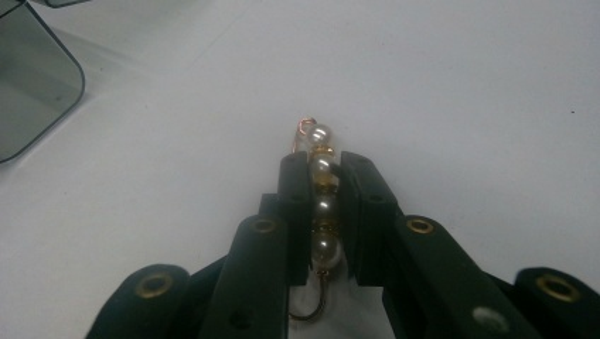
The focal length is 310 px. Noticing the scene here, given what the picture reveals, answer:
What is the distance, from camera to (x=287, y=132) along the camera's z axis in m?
0.129

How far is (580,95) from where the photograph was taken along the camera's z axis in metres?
0.125

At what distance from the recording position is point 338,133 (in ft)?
0.414

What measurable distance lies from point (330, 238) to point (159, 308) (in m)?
0.047

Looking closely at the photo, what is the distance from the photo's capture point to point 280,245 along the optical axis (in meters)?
0.064

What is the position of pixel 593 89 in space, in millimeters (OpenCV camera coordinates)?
(121, -33, 126)

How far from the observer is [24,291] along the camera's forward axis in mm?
103

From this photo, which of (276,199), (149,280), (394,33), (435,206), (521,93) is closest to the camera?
(149,280)

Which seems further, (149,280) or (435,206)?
(435,206)

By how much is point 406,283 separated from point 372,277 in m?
0.014

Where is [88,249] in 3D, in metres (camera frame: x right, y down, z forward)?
(-0.075, 0.029, 0.109)

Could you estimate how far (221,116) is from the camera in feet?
0.448

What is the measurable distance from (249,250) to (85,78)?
0.153m

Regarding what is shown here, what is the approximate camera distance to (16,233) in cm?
11.4

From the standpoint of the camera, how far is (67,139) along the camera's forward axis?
0.137 metres

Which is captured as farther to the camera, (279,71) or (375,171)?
(279,71)

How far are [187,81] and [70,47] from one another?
83 mm

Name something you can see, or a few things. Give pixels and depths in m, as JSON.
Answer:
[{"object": "pearl earring", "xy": [321, 205], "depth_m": 0.090}]
